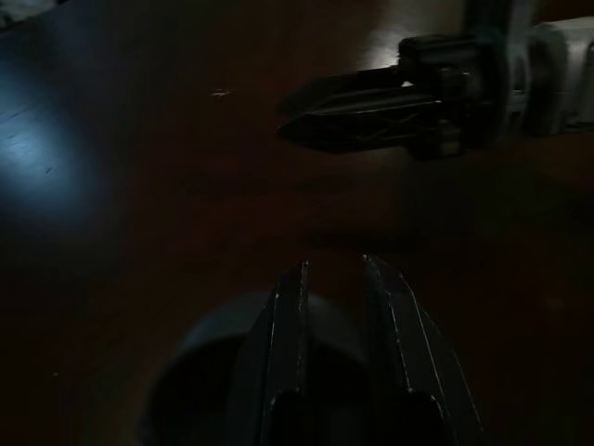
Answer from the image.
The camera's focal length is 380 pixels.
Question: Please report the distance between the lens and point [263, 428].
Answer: Approx. 6.3 cm.

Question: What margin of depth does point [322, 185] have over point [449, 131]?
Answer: Approx. 7.4 cm.

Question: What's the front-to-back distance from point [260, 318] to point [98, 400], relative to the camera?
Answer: Approx. 10.2 cm.

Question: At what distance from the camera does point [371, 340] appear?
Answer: Approx. 8.4 cm.

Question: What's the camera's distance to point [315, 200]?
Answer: Approx. 26.0 cm.

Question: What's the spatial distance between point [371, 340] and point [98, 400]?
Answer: Approx. 16.4 cm.

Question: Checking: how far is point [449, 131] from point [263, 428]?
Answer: Approx. 17.4 cm.

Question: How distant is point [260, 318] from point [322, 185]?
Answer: Approx. 19.2 cm.

